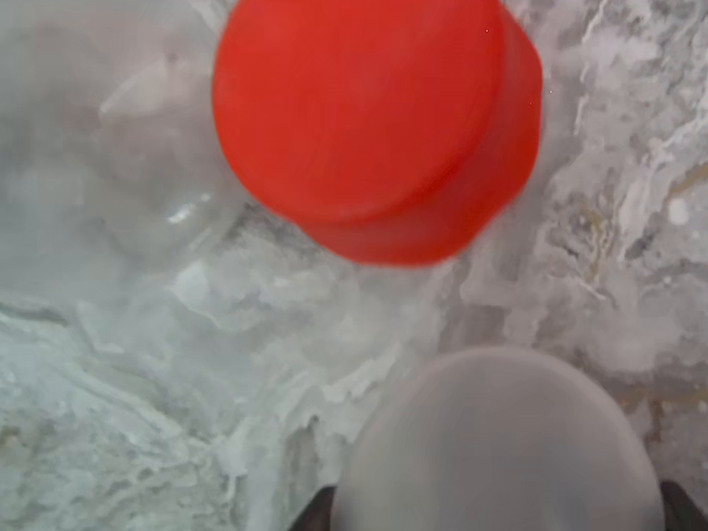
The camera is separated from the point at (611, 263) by 10.7 centimeters.
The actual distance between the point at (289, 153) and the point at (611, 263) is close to 7.0 centimeters.
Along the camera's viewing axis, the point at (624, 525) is 7.8 centimeters out.
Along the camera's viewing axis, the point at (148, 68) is 17.4 centimeters out.
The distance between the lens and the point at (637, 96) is 10.8 centimeters.
